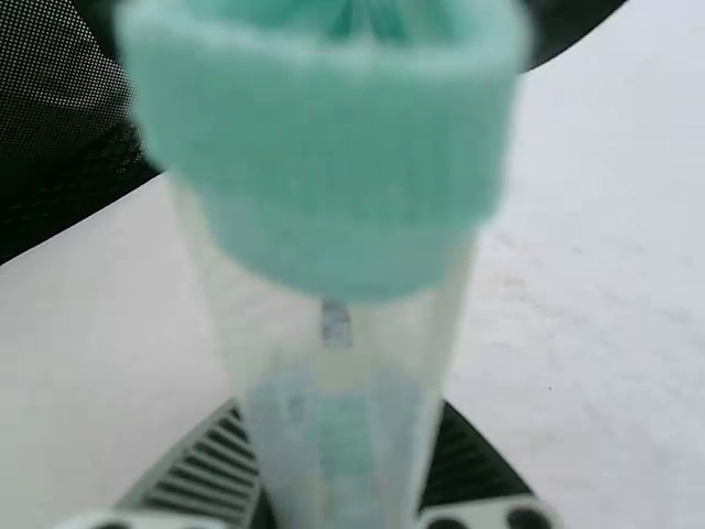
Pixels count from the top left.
<question>From where the camera sits, does pixel (684,476) lie nearer than pixel (162,265)?</question>
<answer>Yes.</answer>
<question>Please determine how far apart pixel (539,212) and pixel (678,349) are.</question>
<answer>Somewhere around 0.103 m.</answer>
<question>Identify the one closer to the camera: pixel (45,443) or pixel (678,349).</question>
<answer>It's pixel (678,349).</answer>
<question>Estimate depth: pixel (539,212).</question>
<answer>I'd say 0.293 m.</answer>
<question>distance camera pixel (639,408)</question>
<answer>Around 0.219 m.</answer>
<question>What is the distance between the camera and pixel (660,355)?</question>
<answer>The camera is 0.231 m from pixel (660,355).</answer>
<question>Please determine how far apart pixel (639,408) and pixel (45,443) are.</question>
<answer>Close to 0.299 m.</answer>
